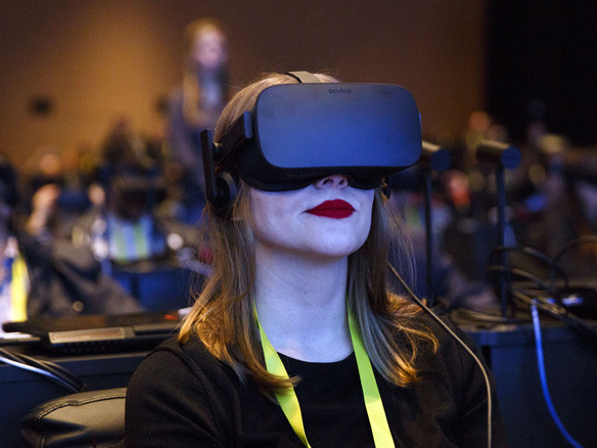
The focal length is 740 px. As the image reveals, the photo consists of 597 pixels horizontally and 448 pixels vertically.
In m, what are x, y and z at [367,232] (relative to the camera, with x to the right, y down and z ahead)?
(0.10, 0.01, 1.08)

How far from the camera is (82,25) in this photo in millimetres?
7924

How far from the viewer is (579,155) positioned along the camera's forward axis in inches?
279

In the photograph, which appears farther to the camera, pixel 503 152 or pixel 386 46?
pixel 386 46

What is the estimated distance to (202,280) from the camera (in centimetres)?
141

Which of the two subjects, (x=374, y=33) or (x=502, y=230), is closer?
(x=502, y=230)

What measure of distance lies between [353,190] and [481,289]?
6.99ft

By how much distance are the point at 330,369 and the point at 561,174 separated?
17.0 ft

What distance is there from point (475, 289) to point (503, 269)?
58.2 inches

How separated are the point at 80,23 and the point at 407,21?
12.0ft

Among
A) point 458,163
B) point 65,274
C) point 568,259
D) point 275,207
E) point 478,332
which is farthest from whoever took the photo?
point 458,163

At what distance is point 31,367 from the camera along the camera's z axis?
4.04 feet

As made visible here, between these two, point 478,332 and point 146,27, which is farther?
point 146,27

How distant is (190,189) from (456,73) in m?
6.19

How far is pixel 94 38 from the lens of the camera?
26.4ft

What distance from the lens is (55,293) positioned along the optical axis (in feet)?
7.19

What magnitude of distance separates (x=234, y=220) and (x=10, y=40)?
288 inches

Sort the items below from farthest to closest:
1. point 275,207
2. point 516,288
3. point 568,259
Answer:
1. point 568,259
2. point 516,288
3. point 275,207

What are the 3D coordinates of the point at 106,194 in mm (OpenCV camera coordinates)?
(-925, -141, 3614)

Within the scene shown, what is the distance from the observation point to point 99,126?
27.0 ft

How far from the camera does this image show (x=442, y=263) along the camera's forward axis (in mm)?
2967

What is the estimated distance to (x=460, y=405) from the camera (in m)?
1.15

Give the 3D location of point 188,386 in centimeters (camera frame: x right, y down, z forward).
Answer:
(-15, 21, 99)
